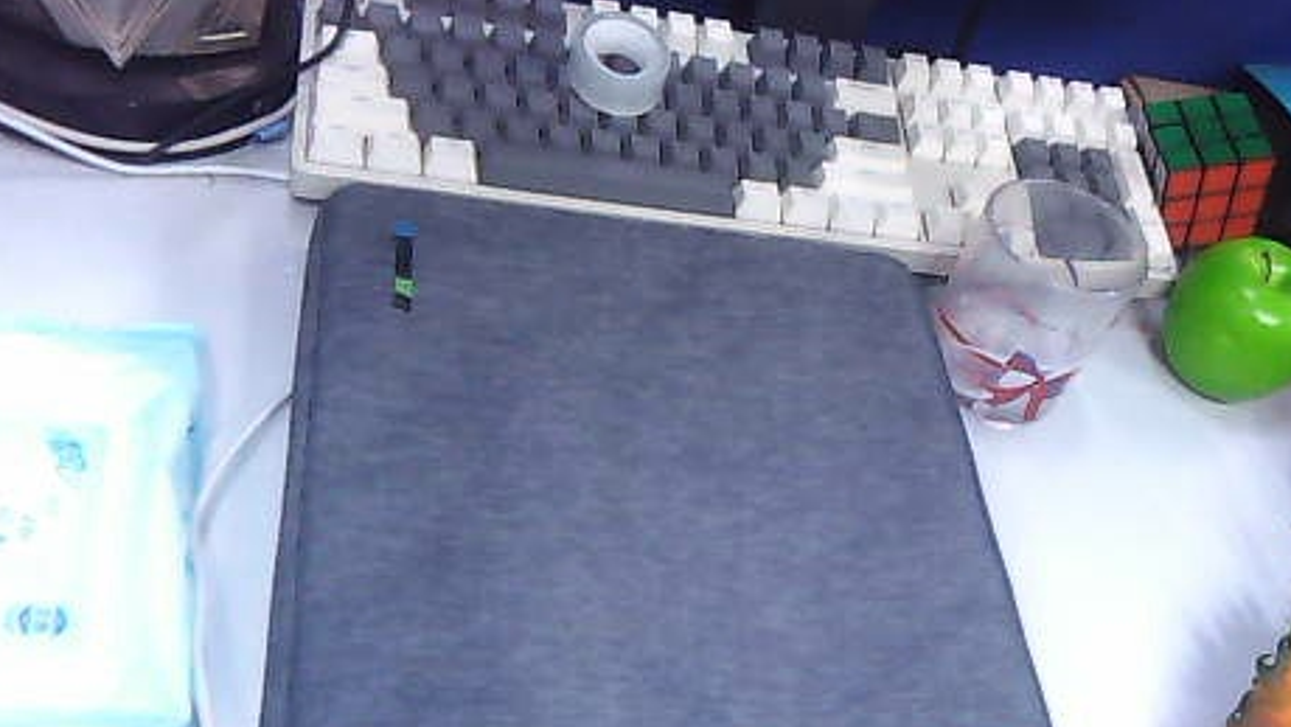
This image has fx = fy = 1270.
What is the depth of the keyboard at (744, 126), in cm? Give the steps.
True size ≈ 42.8 cm
Edge pixels: (306, 73), (1145, 175)
Size in the image = √((1145 - 306)² + (175 - 73)²) = 845 px
Depth = focal length × true size / size in the image = 1270 × 42.8 / 845 = 64.3 cm
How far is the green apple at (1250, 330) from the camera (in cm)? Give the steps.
True size ≈ 8.1 cm
Edge pixels: (1250, 237), (1250, 397)
Size in the image = 397 - 237 = 160 px
Depth = focal length × true size / size in the image = 1270 × 8.1 / 160 = 64.3 cm
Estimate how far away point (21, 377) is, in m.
0.413
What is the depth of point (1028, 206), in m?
0.612
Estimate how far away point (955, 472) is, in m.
0.545
